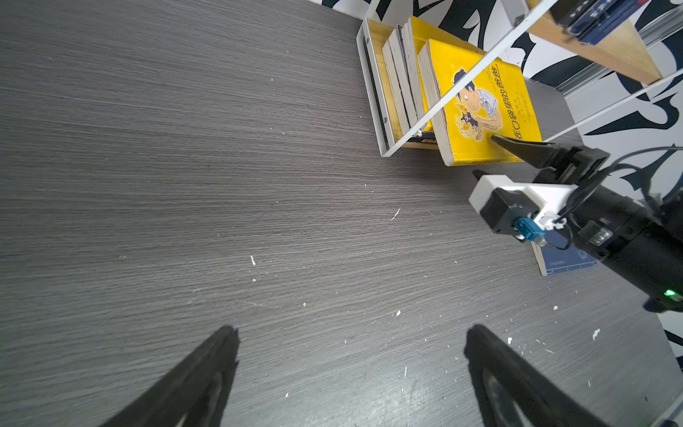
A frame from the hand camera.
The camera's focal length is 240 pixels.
Of the spot at (329,412) and the spot at (112,362), the one in front from the camera's view is the spot at (112,362).
Of the spot at (79,228) and the spot at (557,184), the one in front from the camera's view is the spot at (79,228).
The spot at (291,222) sits 26.7 centimetres from the camera.
The distance between the camera and the spot at (250,191) comes out to 25.9 centimetres.
Relative to the camera, the spot at (134,159) sits at a depth of 22.3 centimetres.
